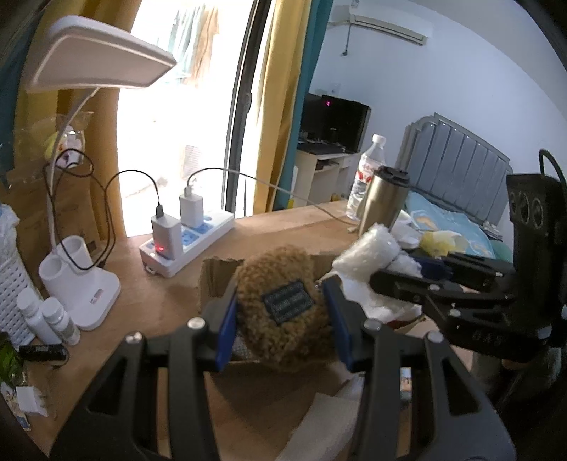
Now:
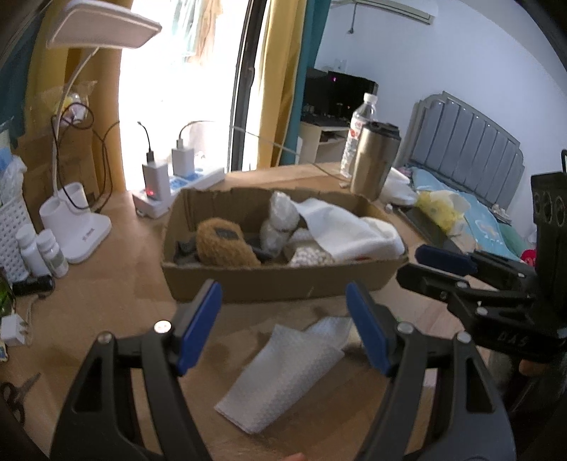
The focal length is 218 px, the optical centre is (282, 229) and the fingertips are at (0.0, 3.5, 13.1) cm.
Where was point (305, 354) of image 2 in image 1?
[346, 415]
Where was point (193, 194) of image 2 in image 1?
[216, 264]
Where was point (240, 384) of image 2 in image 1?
[291, 446]
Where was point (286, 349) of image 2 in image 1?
[328, 413]
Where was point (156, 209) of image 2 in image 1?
[170, 269]
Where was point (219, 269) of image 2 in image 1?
[268, 359]
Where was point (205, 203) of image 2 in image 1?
[229, 271]
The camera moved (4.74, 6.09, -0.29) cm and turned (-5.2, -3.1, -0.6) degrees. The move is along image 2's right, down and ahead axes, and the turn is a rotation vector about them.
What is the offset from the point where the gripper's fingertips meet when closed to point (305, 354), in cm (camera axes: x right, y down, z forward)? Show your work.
In image 1: (346, 415)
Lens distortion: too large to triangulate
Depth ~ 15.4 cm
Right of the camera ~ 1.9 cm
Down from the camera ~ 10.2 cm
Offset = (right, down, depth) - fingertips = (1.9, 10.2, 15.4) - (0.0, 3.5, 13.1) = (1.9, 6.7, 2.3) cm
Between the fingers? no
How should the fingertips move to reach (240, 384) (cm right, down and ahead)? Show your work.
In image 1: (291, 446)
Lens distortion: too large to triangulate
Depth ~ 14.3 cm
Right of the camera ~ -3.4 cm
Down from the camera ~ 12.8 cm
Offset = (right, down, depth) - fingertips = (-3.4, 12.8, 14.3) - (0.0, 3.5, 13.1) = (-3.4, 9.3, 1.2) cm
Between the fingers? no
